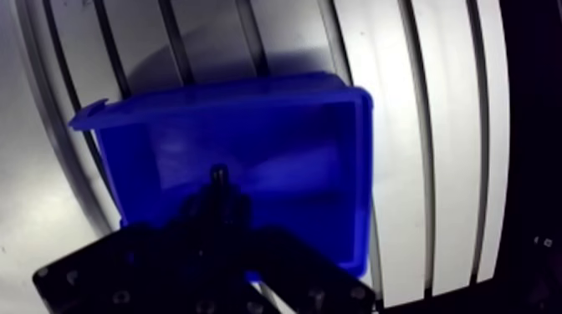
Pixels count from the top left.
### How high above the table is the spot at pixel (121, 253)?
~119 mm

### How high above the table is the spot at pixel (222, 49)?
~0 mm

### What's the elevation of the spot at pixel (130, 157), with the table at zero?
~21 mm

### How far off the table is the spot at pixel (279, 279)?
~116 mm

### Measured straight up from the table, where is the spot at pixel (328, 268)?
~121 mm

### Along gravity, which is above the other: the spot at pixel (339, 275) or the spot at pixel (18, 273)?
The spot at pixel (339, 275)

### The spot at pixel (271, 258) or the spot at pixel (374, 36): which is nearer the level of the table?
The spot at pixel (374, 36)

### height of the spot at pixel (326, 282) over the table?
~128 mm

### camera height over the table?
~204 mm

